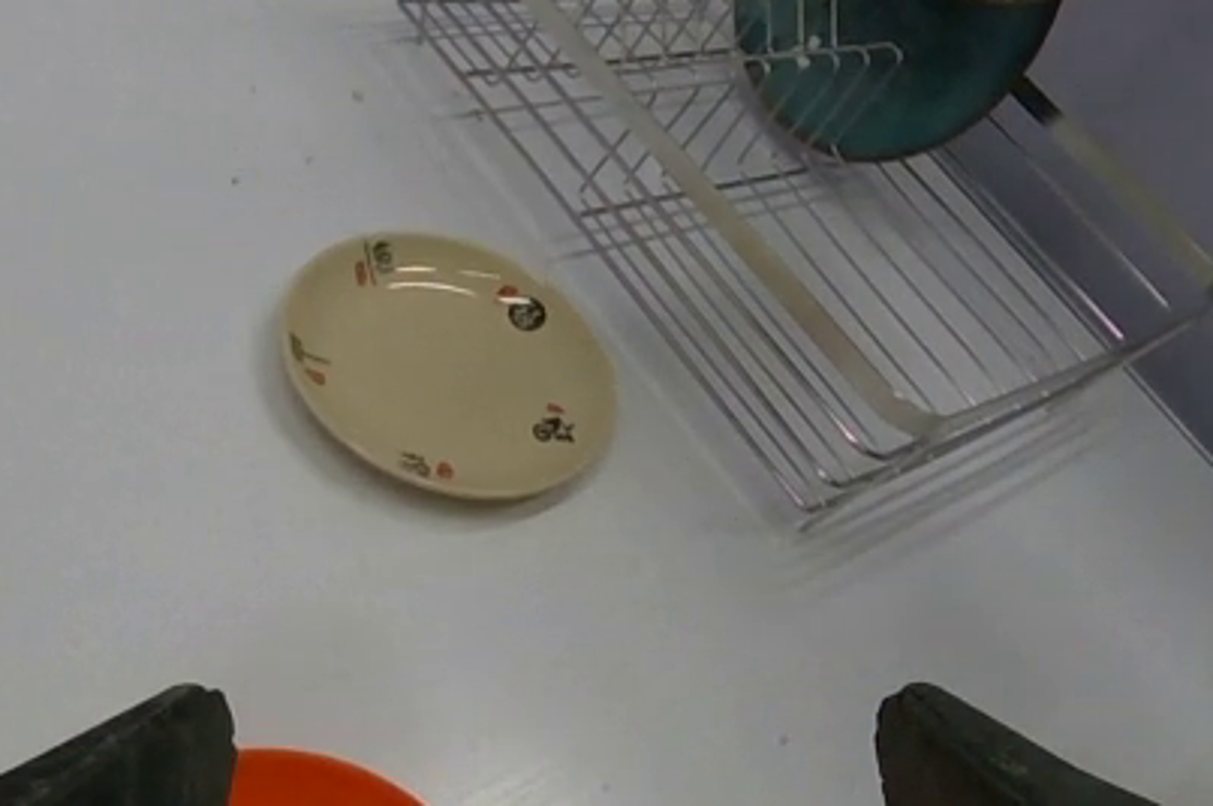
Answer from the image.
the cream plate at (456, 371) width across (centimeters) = 15
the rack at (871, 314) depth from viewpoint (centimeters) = 69
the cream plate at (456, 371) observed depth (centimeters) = 53
